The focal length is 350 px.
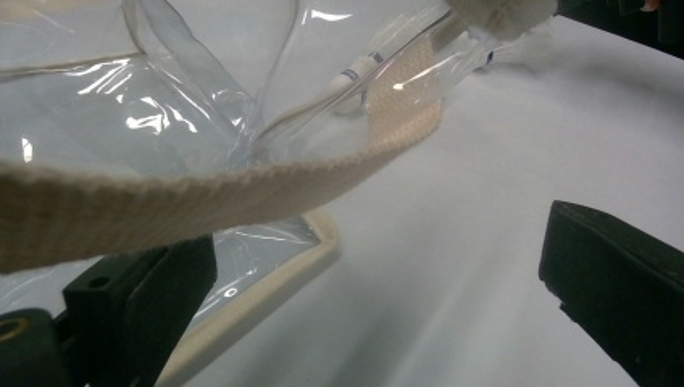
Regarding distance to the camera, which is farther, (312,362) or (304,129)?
(304,129)

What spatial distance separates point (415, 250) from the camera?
186 millimetres

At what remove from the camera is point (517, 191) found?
0.757ft

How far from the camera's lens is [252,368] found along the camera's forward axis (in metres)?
0.137

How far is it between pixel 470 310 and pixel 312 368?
8.0 cm

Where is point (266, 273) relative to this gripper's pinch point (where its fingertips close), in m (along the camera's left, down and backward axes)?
(0.044, 0.029, -0.047)

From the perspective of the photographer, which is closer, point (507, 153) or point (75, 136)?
point (75, 136)

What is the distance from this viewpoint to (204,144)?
0.717 ft

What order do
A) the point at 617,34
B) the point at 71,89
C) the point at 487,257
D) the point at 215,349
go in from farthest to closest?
the point at 617,34 > the point at 71,89 > the point at 487,257 > the point at 215,349

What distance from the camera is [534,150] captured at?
0.264 m

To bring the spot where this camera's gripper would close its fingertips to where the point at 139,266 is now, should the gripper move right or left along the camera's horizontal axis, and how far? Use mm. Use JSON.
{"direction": "left", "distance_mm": 47}

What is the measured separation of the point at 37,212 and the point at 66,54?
1.032 ft

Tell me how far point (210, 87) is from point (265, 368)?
0.205 m

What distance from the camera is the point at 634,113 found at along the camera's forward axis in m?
0.330

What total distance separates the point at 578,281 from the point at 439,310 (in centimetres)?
9.6

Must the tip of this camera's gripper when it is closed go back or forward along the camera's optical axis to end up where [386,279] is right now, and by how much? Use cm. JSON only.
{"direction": "forward", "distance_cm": 5.9}

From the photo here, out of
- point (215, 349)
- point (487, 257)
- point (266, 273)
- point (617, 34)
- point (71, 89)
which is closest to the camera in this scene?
point (215, 349)

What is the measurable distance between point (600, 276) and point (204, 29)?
352 millimetres

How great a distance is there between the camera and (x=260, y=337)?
5.70 inches

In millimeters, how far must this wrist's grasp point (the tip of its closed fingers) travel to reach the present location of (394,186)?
107

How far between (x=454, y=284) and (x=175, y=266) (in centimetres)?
14.1

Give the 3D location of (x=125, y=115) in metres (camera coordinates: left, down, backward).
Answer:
(0.141, -0.051, -0.226)

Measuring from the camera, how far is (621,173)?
26.3 cm

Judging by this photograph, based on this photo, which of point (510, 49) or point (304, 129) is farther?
point (510, 49)

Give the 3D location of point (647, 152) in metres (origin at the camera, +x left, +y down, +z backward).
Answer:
(-0.253, -0.035, -0.288)

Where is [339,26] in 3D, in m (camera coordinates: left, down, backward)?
(0.003, -0.177, -0.369)

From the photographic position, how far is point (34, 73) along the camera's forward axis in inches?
9.46
